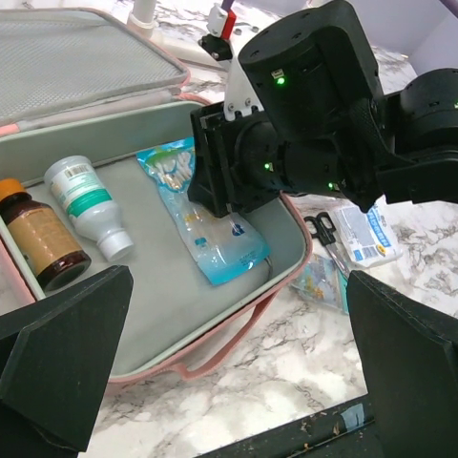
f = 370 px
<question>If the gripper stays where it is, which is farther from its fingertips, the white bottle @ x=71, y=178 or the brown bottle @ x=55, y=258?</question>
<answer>white bottle</answer>
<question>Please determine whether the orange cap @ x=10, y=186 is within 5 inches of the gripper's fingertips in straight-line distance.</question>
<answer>no</answer>
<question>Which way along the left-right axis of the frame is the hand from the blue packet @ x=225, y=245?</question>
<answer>right</answer>
